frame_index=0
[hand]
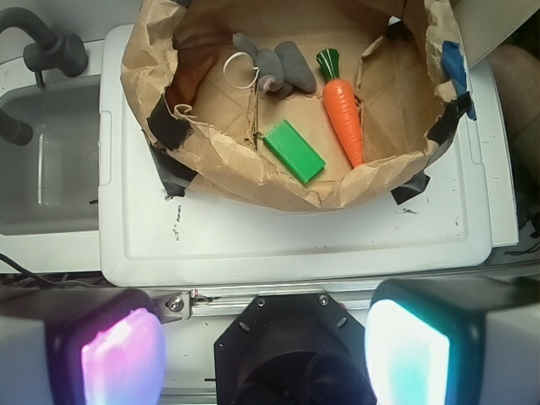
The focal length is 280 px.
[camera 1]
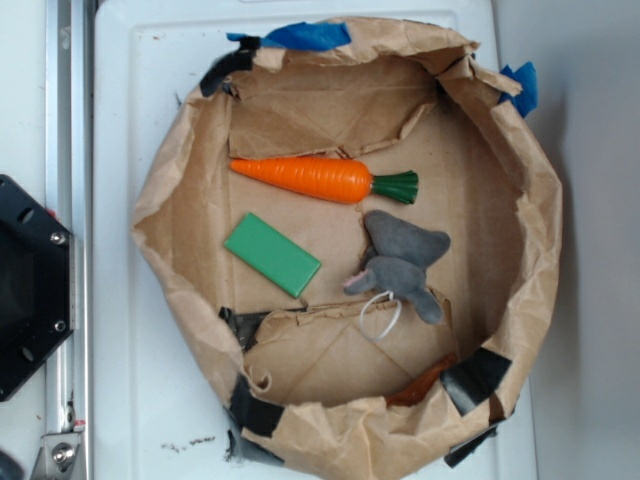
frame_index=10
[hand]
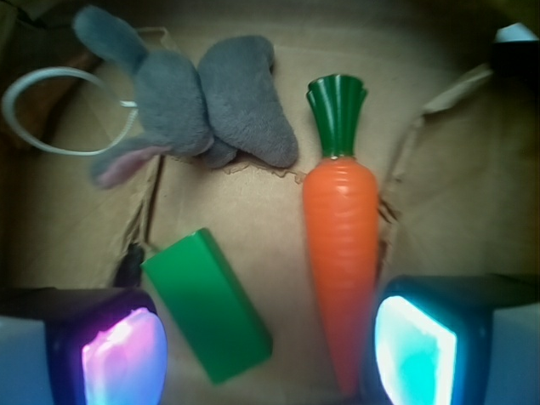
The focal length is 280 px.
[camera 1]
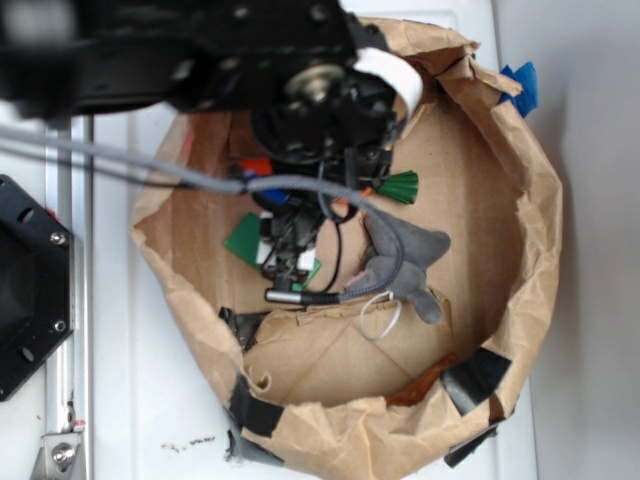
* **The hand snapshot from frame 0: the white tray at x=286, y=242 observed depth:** 0.288 m.
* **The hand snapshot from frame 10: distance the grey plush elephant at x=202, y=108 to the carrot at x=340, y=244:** 0.070 m.
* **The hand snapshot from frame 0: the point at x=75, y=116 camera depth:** 0.355 m.
